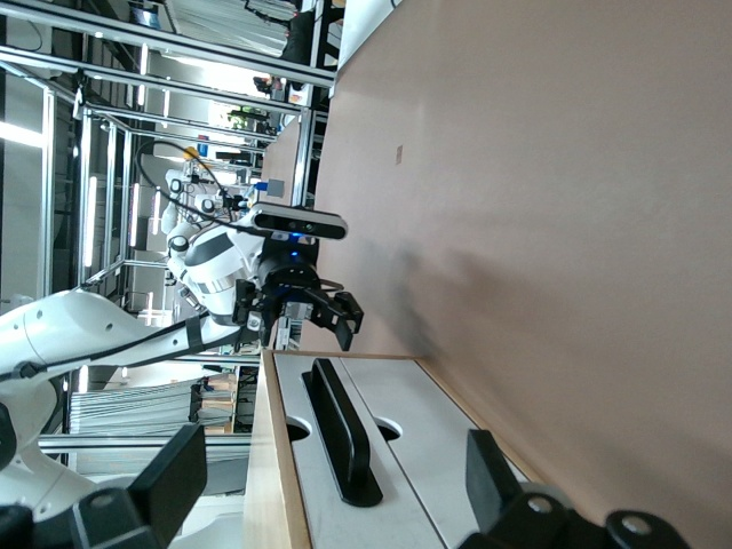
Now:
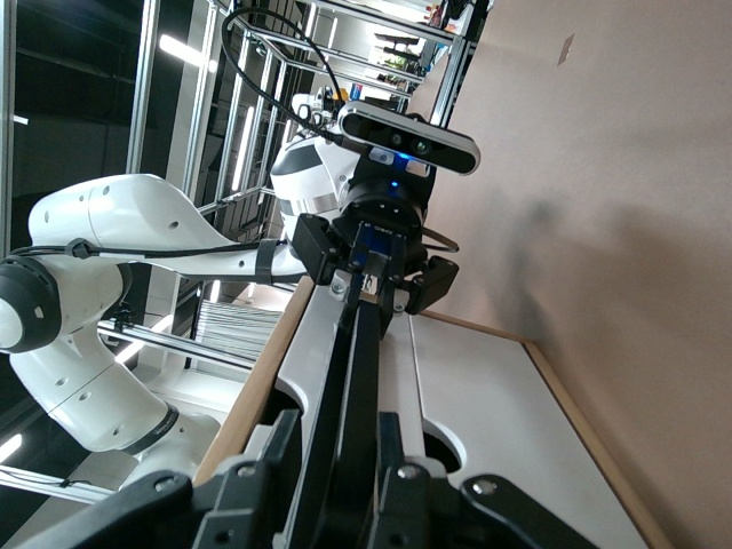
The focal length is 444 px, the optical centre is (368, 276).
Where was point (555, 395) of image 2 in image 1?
[442, 388]
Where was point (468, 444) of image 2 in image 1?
[402, 425]
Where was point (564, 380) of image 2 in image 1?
[446, 377]
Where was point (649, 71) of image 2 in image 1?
[452, 180]
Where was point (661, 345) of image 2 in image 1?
[488, 344]
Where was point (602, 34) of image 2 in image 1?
[421, 147]
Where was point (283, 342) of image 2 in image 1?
[273, 397]
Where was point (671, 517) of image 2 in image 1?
[508, 432]
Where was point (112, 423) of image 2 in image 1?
hidden
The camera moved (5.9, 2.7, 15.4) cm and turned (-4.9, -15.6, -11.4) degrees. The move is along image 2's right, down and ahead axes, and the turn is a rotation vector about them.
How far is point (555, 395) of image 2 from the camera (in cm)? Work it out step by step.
Same point in image 1: (442, 388)
Lens distortion: small
With the camera's turn undone = (442, 388) rotated by (4.9, 15.6, 11.4) degrees = (550, 381)
Shift in y = 381 - 395 = -14 px
Pixels from centre = 381 - 276 = 105 px
Depth = (focal length * move down - pixels from centre * move ahead) / shift = (444 * 2.7 - 105 * 15.4) / (-14) = (1198.8 - 1617) / (-14) = -418.2 / (-14) = 29.9 cm
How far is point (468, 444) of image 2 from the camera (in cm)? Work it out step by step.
Same point in image 1: (402, 425)
Lens distortion: small
With the camera's turn undone = (402, 425) rotated by (4.9, 15.6, 11.4) degrees = (498, 406)
Shift in y = 406 - 444 = -38 px
Pixels from centre = 406 - 276 = 130 px
Depth = (focal length * move down - pixels from centre * move ahead) / shift = (444 * 2.7 - 130 * 15.4) / (-38) = (1198.8 - 2002) / (-38) = -803.2 / (-38) = 21.1 cm
